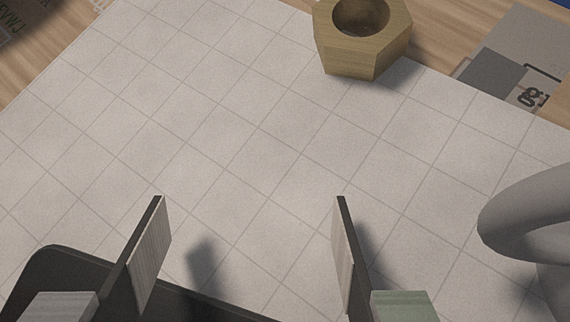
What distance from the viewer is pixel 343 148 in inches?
6.04

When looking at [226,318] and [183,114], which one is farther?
[183,114]

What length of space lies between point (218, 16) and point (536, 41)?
6.09 inches

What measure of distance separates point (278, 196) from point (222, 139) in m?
0.04

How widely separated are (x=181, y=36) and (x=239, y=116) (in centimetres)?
6.2

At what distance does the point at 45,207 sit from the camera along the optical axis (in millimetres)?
162

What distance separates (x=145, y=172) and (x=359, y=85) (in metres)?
0.11

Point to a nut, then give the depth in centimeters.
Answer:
(360, 50), 14.6 centimeters

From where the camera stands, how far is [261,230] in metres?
0.14

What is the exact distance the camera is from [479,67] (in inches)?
6.34

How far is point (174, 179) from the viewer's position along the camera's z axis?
158 mm

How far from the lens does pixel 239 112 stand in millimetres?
167

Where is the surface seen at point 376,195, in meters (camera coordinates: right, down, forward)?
(0.037, 0.014, 0.144)

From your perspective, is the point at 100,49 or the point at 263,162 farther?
the point at 100,49

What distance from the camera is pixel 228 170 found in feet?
0.51

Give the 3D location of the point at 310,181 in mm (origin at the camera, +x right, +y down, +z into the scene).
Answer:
(11, 9, 150)

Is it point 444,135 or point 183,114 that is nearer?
point 444,135

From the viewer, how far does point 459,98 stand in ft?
0.51
